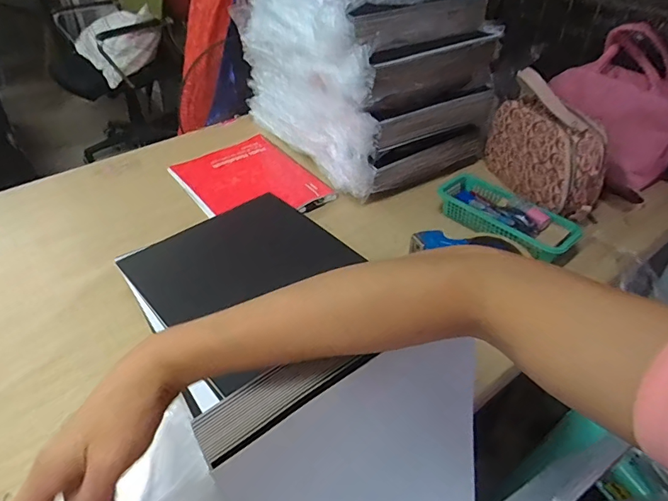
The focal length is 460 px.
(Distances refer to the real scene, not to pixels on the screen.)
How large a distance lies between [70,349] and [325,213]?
0.452 metres

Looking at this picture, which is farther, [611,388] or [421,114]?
[421,114]

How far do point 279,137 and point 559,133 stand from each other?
0.577 meters

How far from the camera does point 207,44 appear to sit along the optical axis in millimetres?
1628

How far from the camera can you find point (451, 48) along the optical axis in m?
0.737

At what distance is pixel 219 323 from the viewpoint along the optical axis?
0.288 m

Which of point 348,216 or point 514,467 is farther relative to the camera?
point 514,467

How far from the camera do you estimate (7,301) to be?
2.204ft

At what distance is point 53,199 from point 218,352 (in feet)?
2.524

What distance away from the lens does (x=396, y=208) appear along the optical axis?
2.891 feet

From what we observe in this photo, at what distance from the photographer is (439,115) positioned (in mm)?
847

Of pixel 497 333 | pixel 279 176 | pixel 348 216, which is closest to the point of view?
pixel 497 333

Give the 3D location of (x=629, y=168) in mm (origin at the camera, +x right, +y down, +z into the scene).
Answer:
(567, -157, 884)

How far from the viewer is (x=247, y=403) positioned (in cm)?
30.7

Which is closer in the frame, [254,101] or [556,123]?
[556,123]

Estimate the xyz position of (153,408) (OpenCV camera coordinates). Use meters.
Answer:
(-0.110, 0.096, 0.281)

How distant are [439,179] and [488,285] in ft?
2.287

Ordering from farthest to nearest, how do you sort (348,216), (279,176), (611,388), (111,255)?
(279,176) → (348,216) → (111,255) → (611,388)

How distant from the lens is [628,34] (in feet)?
2.826

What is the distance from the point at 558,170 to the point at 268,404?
67.3 centimetres

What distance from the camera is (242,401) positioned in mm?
307

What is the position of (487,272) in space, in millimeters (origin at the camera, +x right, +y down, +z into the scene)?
(95, 14, 287)

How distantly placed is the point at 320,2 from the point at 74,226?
1.861 feet
